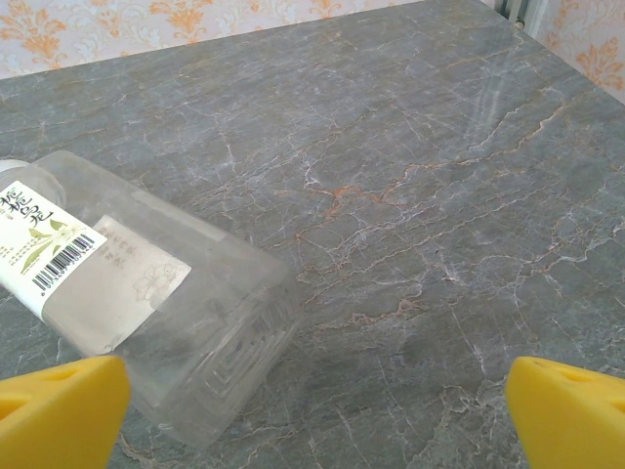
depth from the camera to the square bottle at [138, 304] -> 5.2 in
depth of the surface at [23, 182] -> 7.3 in
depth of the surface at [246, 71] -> 13.4 in
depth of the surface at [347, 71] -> 12.7 in
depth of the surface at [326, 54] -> 13.6 in
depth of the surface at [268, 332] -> 5.7 in
